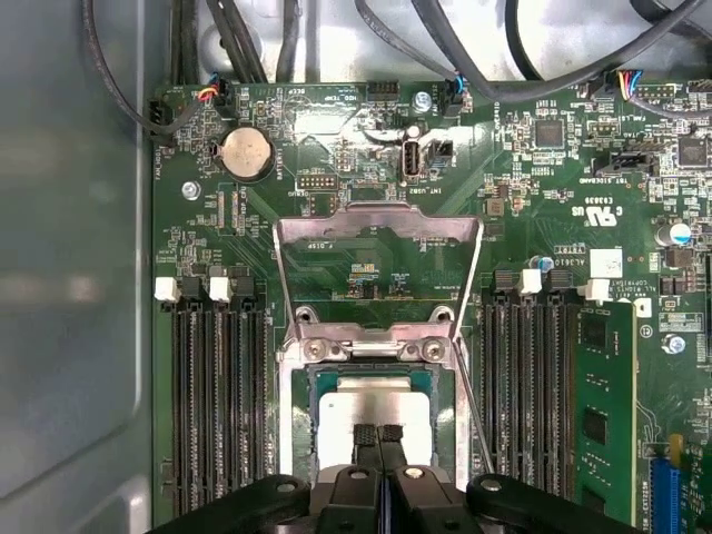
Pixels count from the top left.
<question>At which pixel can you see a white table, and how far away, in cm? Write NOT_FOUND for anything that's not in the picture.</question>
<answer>NOT_FOUND</answer>
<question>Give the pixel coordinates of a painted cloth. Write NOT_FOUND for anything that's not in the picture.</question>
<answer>NOT_FOUND</answer>
<question>how far is it the surface at x=681, y=160 to the surface at x=384, y=327</question>
<answer>13.8 cm</answer>
<question>Range to the thin locking lever @ x=473, y=414? Write NOT_FOUND for anything that's not in the picture.</question>
<answer>17.5 cm</answer>
